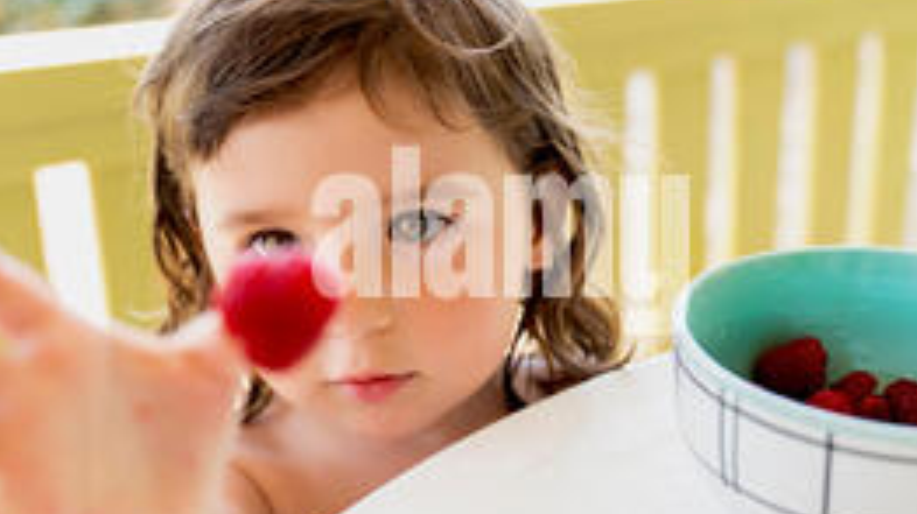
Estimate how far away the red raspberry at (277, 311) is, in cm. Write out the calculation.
Edges: (277, 249), (277, 373)
Real size: about 3.3 cm
Size in the image = 373 - 249 = 124 px
Focal length: about 1310 px
Depth = focal length * real size / size in the image = 1310 * 3.3 / 124 = 34.9 cm
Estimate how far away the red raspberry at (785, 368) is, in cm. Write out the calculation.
Edges: (751, 369), (828, 369)
Real size: about 3.3 cm
Size in the image = 828 - 751 = 77 px
Depth = focal length * real size / size in the image = 1310 * 3.3 / 77 = 56.1 cm
